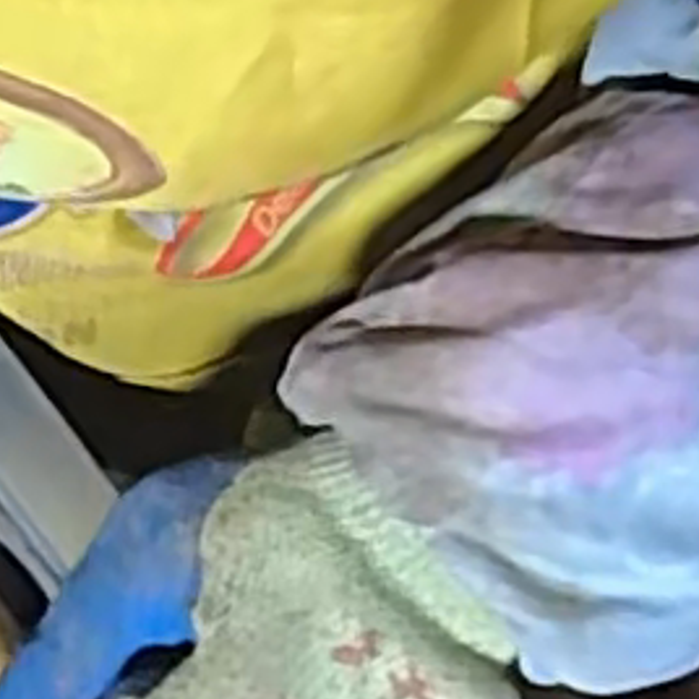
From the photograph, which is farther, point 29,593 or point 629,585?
point 29,593

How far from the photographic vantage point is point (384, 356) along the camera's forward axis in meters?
0.347

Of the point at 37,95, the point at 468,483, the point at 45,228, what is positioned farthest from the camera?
the point at 45,228

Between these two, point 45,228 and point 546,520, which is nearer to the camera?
point 546,520

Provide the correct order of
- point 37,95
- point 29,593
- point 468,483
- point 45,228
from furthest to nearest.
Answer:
point 29,593 > point 45,228 > point 468,483 > point 37,95

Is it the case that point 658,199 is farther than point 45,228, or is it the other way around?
point 45,228

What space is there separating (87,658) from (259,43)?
0.180 metres

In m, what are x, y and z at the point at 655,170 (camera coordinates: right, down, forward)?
(0.068, -0.040, 0.362)

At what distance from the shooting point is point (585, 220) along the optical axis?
14.30 inches

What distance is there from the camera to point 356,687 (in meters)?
0.346

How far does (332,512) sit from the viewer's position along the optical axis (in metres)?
0.358

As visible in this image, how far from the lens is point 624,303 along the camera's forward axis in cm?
34.3

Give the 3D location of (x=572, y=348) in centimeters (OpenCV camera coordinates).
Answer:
(4.6, -0.1, 34.1)

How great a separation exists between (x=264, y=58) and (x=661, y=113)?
15.4 centimetres

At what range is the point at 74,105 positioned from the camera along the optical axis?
266 millimetres

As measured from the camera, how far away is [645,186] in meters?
0.360

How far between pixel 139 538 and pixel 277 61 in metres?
0.154

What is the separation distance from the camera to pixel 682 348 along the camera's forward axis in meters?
0.342

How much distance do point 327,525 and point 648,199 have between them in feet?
0.331

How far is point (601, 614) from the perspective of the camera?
34.1 cm

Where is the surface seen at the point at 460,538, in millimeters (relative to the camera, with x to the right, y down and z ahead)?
(23, 40, 345)

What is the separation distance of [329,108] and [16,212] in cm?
17.6

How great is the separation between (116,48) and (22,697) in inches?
7.30
